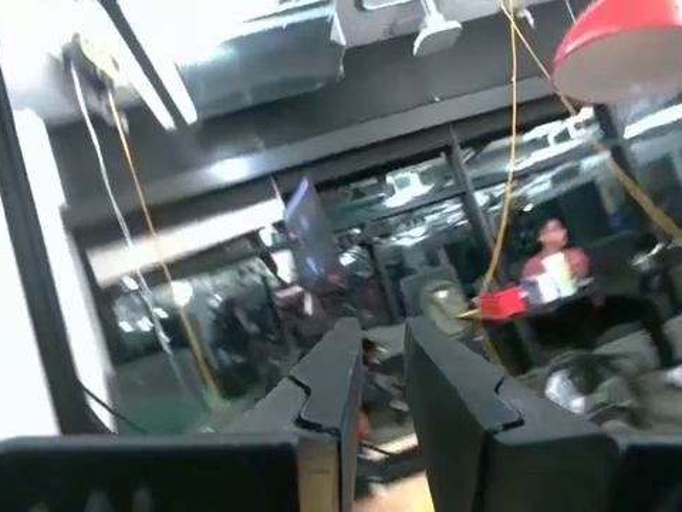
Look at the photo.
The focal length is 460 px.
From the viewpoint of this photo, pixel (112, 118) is 142.2 in away.
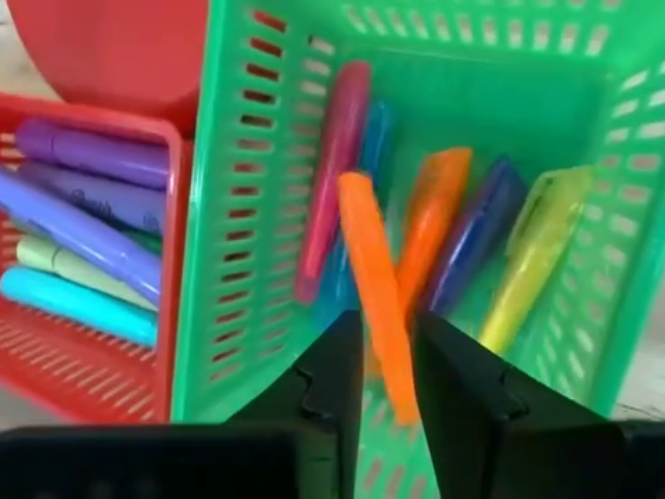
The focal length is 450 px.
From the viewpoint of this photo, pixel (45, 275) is 8.7 in away.
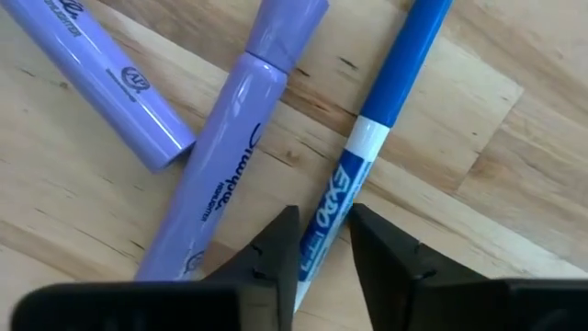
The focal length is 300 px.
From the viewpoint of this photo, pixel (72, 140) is 3.9 in away.
